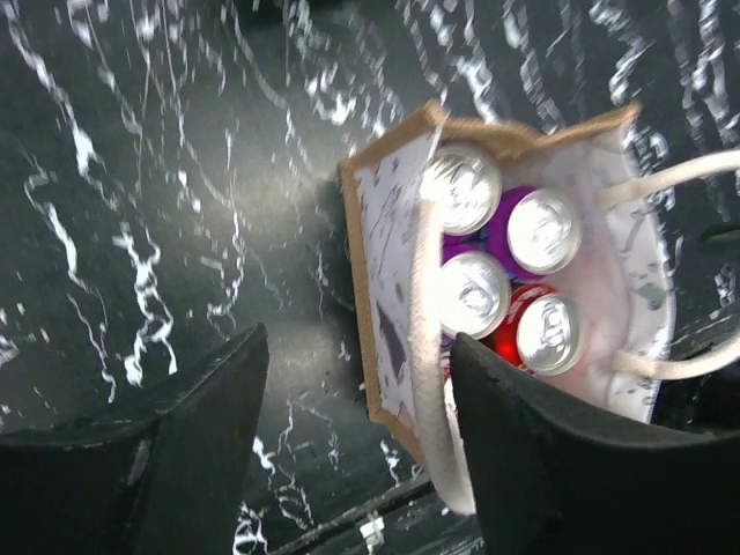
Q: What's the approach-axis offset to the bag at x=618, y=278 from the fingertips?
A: 0.115 metres.
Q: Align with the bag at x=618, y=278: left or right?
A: Right.
